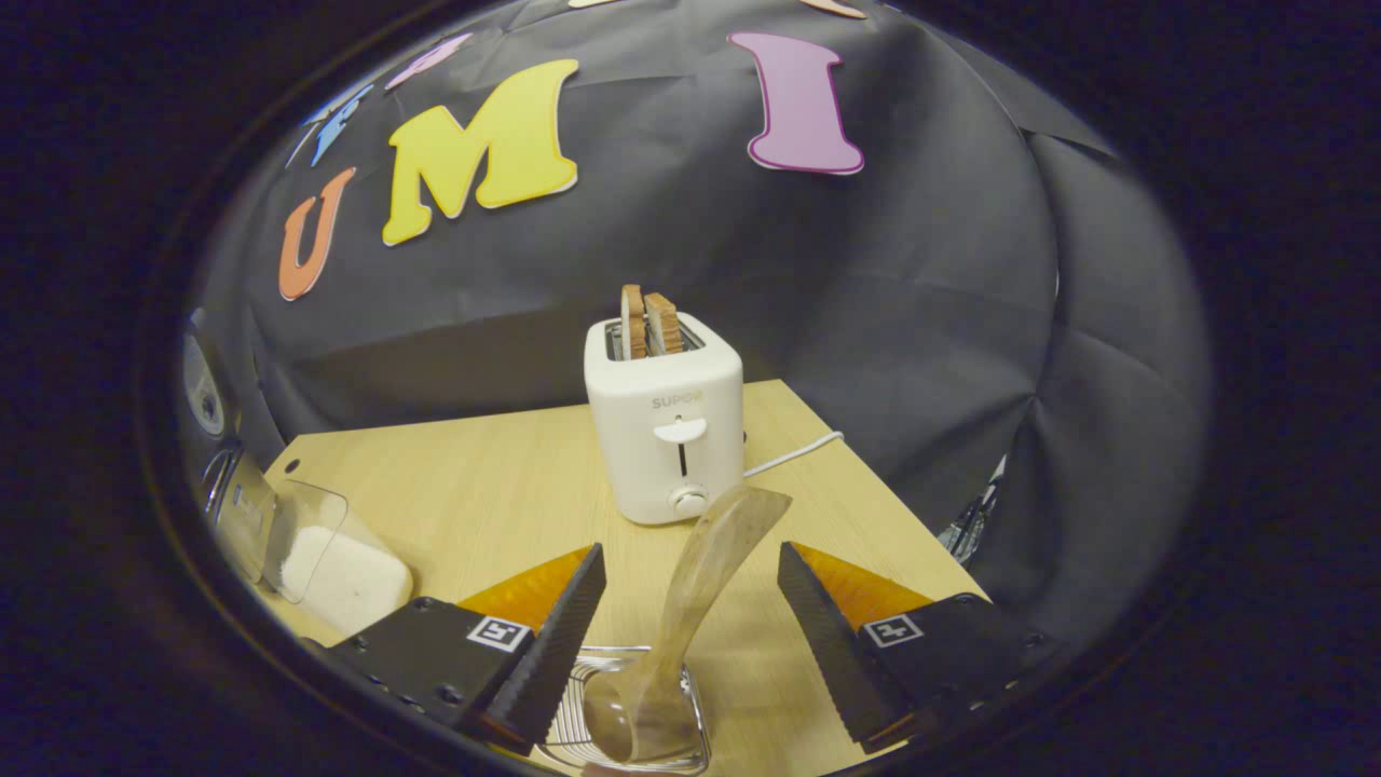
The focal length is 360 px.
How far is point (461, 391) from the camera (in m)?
0.493
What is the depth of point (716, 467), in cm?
28.3
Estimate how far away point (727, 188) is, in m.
0.333
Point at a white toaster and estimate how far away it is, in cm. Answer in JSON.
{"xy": [664, 397], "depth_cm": 24.5}
